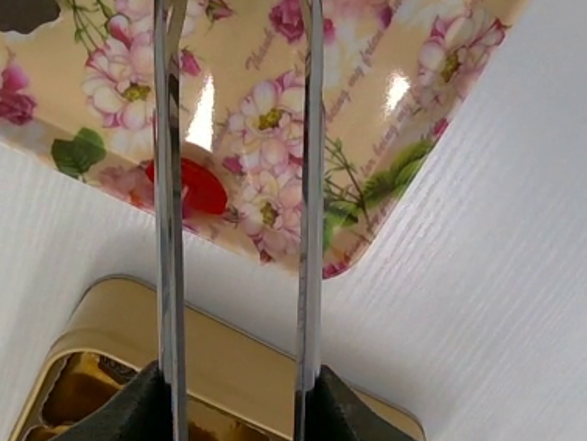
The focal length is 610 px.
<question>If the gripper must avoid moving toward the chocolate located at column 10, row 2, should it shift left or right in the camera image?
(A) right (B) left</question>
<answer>A</answer>
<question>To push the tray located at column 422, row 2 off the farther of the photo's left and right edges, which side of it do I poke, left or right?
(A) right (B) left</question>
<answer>A</answer>
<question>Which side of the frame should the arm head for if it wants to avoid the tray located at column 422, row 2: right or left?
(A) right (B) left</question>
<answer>B</answer>
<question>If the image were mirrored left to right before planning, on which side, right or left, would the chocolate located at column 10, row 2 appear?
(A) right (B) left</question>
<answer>A</answer>
